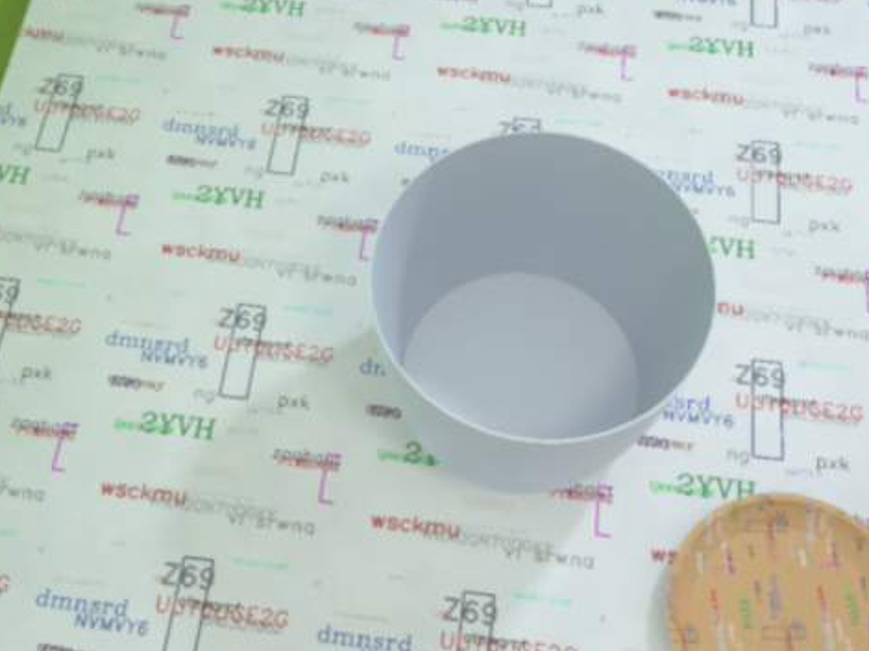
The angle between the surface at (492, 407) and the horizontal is 0°.
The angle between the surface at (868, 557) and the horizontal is 41°.
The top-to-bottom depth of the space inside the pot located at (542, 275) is 16 cm.
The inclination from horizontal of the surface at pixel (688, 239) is 89°.
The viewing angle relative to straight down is 24°.
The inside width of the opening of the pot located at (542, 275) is 19 cm.
